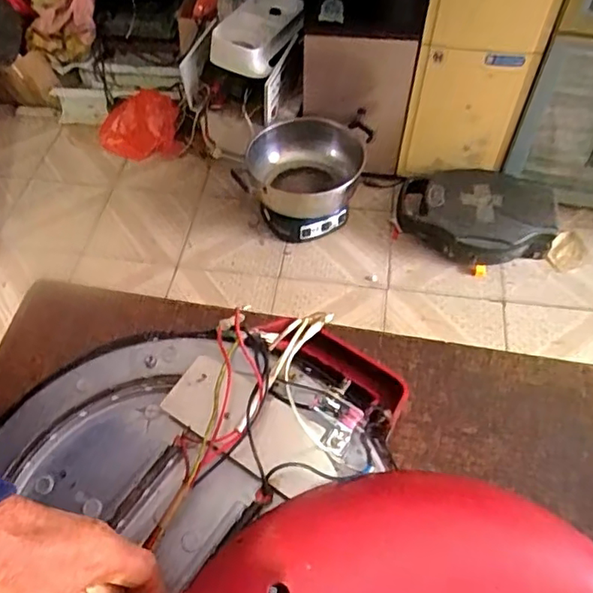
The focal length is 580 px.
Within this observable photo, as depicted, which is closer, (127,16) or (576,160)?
(576,160)

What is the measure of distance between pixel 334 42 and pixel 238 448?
1.446 meters

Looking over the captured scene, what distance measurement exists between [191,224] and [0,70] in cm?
98.2

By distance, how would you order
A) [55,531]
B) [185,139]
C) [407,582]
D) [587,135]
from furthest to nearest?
[185,139]
[587,135]
[407,582]
[55,531]

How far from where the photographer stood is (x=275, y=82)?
5.566 feet

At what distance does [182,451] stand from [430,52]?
1.435 m

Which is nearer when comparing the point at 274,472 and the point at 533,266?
the point at 274,472

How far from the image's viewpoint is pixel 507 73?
1.556 m

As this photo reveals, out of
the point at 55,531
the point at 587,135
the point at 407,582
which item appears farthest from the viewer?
the point at 587,135

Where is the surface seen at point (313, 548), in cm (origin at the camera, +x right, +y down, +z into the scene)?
(0.9, 14.0, 31.7)

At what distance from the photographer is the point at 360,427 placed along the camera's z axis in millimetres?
392

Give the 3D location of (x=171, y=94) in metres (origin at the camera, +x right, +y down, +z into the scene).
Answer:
(-0.473, -0.756, 2.148)

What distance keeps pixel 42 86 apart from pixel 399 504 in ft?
7.432

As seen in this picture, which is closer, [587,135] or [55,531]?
[55,531]

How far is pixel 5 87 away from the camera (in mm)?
2101

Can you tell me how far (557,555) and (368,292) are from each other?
4.323 feet

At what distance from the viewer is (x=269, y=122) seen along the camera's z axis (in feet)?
5.968

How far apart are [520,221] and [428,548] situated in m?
1.421

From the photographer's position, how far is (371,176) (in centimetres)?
189.7

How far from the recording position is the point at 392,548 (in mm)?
324

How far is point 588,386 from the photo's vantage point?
52.0 centimetres

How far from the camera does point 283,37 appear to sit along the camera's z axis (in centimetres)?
172.8

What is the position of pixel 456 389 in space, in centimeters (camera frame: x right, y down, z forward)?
(13.9, 8.3, 52.0)
